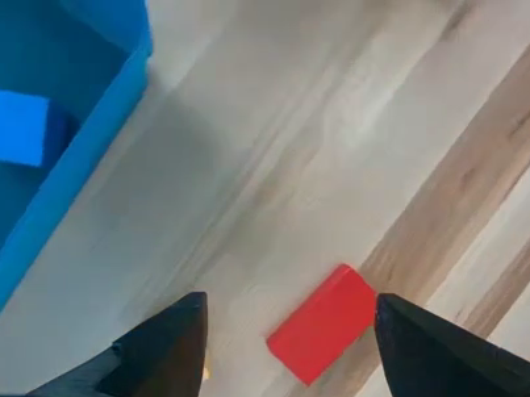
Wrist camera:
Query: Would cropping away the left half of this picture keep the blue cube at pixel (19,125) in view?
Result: no
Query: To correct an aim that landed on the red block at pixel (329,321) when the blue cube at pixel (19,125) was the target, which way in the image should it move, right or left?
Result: left
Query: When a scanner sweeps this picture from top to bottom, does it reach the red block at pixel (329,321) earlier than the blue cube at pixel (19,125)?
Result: no
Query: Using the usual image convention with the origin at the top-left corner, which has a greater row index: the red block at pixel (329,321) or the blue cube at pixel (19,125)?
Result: the red block
